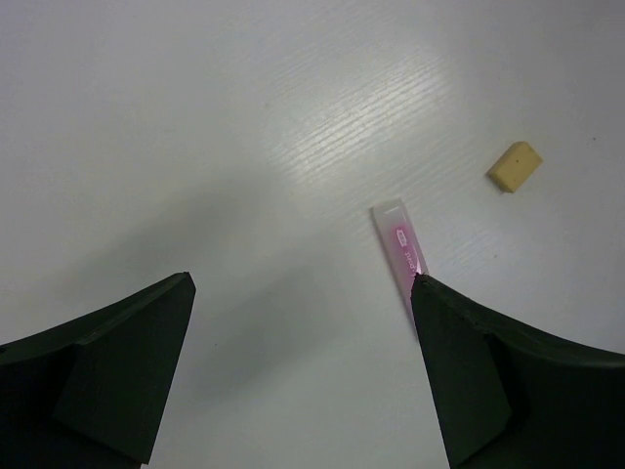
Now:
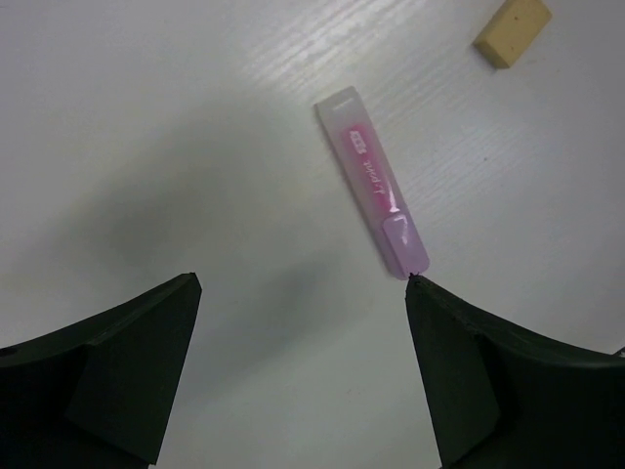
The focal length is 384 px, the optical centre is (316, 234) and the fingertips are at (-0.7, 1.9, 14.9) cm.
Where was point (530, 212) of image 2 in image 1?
[534, 301]
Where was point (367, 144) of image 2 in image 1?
[408, 239]
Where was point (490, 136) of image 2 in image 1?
[500, 240]
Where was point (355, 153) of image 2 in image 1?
[399, 246]
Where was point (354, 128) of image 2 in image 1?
[399, 228]
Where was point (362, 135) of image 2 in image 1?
[405, 233]
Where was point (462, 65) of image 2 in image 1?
[477, 188]
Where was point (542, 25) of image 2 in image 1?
[535, 167]
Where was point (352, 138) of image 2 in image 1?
[397, 235]
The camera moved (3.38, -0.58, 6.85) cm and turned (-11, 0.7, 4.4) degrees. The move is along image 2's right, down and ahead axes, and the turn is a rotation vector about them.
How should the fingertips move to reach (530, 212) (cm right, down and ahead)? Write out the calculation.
In image 1: (534, 301)
Lens distortion: small
Corrected for the turn = (534, 301) rotated by (11, -0.7, -4.4) degrees = (527, 210)
Disparity in x = 527 − 530 = -3 px, too small to triangulate
Estimated depth ≈ 24.3 cm
Right of the camera ≈ 13.7 cm
Down from the camera ≈ -1.4 cm
Offset = (right, down, depth) − fingertips = (13.7, -1.4, 24.3) − (-0.7, 1.9, 14.9) = (14.4, -3.3, 9.4) cm
Between the fingers? no
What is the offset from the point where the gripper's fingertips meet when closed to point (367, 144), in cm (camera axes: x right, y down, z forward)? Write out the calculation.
In image 1: (408, 239)
Lens distortion: small
Corrected for the turn = (408, 239) rotated by (11, -0.7, -4.4) degrees = (402, 158)
Disparity in x = 402 − 367 = 35 px
Pixels from centre = 402 − 316 = 86 px
Depth = (focal length × move right − pixels from centre × move ahead) ÷ disparity = (384 × 3.38 − 86 × 6.85) ÷ 35 = (1297.92 − 589.1) ÷ 35 = 708.82 ÷ 35 = 20.3 cm
Right of the camera = (x − centre x) × depth ÷ focal length = (367 − 316) × 20.3 ÷ 384 = 2.7 cm
Down from the camera = (y − centre y) × depth ÷ focal length = (144 − 234) × 20.3 ÷ 384 = -4.8 cm
Offset = (right, down, depth) − fingertips = (2.7, -4.8, 20.3) − (-0.7, 1.9, 14.9) = (3.4, -6.7, 5.4) cm
Between the fingers? no
